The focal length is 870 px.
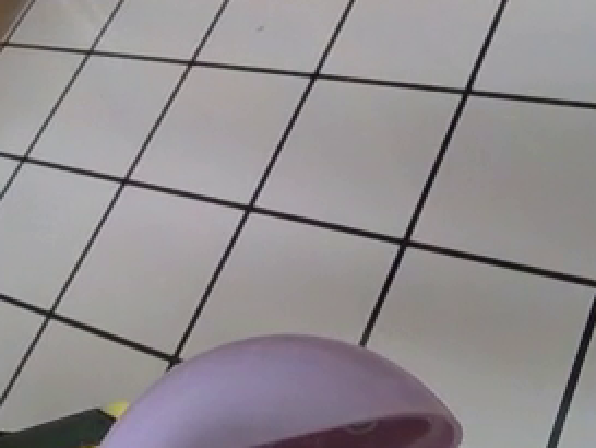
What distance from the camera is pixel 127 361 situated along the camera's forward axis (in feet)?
1.593

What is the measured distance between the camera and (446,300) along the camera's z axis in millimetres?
438

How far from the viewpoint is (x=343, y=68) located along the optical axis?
54.4 cm

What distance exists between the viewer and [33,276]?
0.546m

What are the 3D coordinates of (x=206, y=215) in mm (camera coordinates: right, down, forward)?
(-56, -5, 522)

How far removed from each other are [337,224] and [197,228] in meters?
0.089

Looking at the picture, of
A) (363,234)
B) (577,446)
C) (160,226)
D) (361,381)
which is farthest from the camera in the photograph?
(160,226)

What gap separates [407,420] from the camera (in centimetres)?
10.3

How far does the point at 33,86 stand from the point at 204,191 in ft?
0.685

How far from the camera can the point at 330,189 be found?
499 mm

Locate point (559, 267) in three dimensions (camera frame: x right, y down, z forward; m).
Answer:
(0.124, 0.021, 0.427)

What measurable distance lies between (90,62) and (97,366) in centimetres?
25.6

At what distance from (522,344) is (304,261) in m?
0.126

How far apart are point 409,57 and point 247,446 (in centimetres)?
45.3

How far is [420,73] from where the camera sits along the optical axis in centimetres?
51.9

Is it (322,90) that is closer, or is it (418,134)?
(418,134)

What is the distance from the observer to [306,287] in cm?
47.0

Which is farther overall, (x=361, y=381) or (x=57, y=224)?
(x=57, y=224)

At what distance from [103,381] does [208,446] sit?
0.402 meters

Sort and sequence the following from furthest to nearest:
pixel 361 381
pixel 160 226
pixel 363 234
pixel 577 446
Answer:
pixel 160 226 > pixel 363 234 > pixel 577 446 > pixel 361 381

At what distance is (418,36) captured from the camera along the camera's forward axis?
21.09 inches

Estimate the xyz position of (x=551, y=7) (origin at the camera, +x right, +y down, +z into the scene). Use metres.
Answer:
(0.145, -0.125, 0.510)
